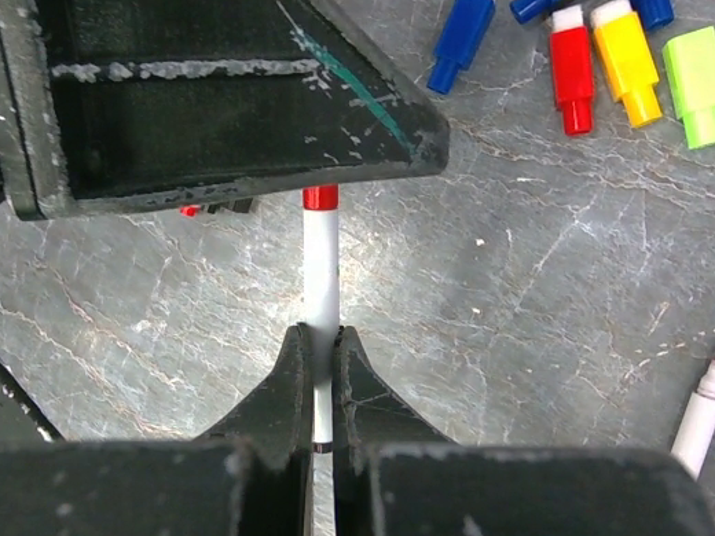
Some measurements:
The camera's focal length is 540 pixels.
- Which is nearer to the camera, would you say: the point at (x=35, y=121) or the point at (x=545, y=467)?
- the point at (x=545, y=467)
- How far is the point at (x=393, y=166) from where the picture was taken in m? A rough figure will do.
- 0.12 metres
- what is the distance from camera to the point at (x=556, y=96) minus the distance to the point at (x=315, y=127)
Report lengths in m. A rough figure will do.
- 0.08 metres
